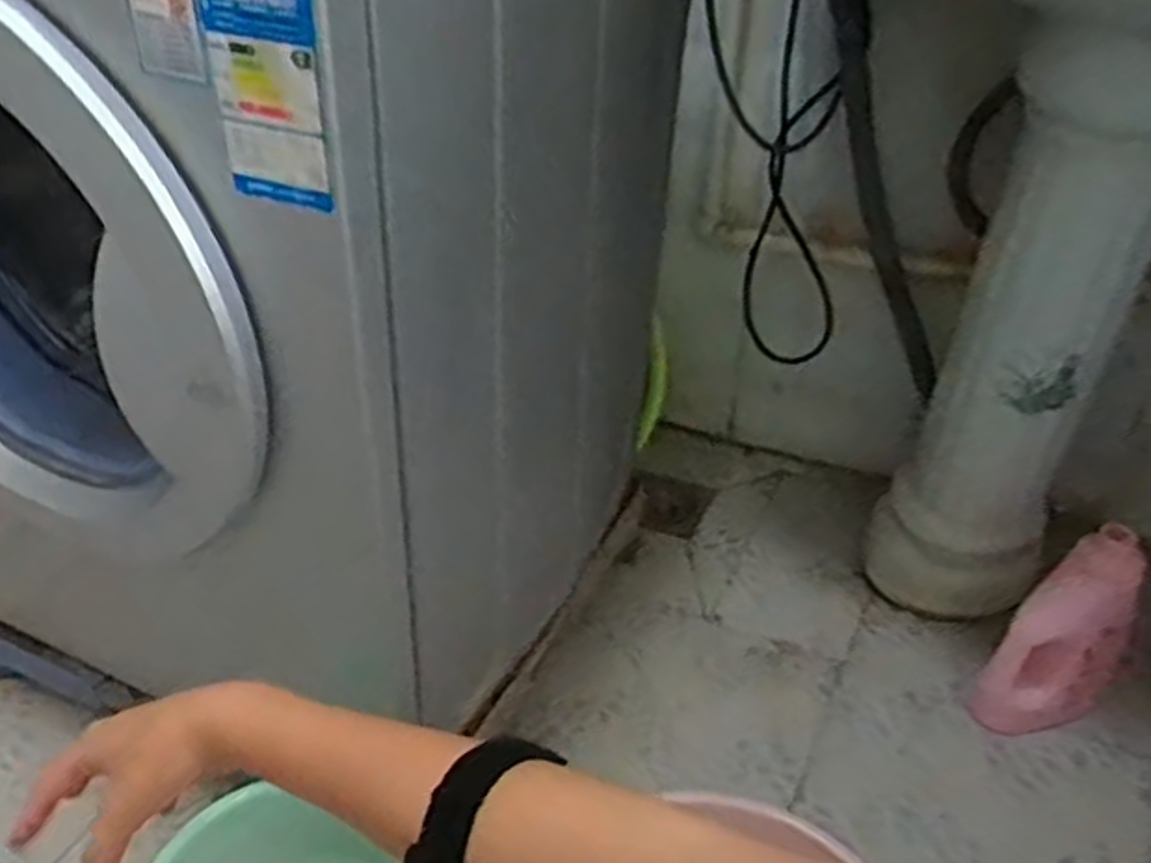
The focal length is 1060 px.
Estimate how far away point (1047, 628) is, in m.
0.988
